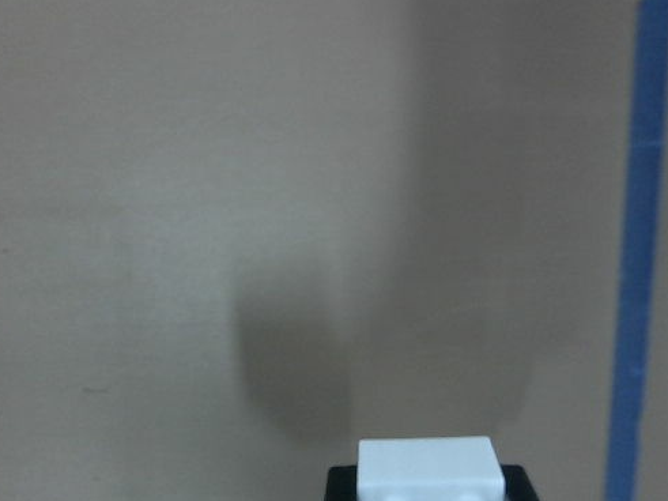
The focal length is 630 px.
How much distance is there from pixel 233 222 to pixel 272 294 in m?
0.02

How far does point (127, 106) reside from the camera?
0.16 meters

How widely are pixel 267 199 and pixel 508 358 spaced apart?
3.17 inches

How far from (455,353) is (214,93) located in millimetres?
94

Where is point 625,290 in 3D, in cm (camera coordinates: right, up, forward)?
(8.2, -1.1, 17.2)

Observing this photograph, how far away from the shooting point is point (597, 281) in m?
0.17

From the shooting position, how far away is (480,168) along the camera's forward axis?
0.17 m

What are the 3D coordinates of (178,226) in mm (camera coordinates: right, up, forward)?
(-40, 6, 168)

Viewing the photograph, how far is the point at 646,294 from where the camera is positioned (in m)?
0.17

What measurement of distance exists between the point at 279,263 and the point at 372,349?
0.115ft

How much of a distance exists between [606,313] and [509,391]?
0.115 ft

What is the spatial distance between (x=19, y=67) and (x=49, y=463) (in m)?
0.11

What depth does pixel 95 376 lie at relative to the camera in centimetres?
17.5

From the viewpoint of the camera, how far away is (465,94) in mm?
162

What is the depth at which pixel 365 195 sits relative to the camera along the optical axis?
0.548ft

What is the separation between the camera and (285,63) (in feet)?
0.53

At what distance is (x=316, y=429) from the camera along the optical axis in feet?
0.59

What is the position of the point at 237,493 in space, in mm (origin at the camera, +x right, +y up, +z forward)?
(-28, -70, 182)
